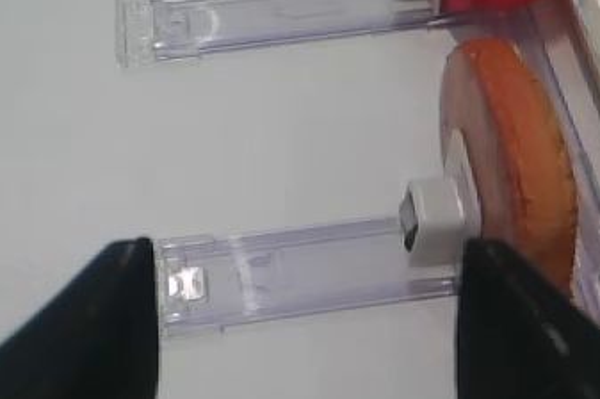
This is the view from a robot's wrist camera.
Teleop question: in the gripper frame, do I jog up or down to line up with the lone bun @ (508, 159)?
down
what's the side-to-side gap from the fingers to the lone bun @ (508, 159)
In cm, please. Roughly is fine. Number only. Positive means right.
+6
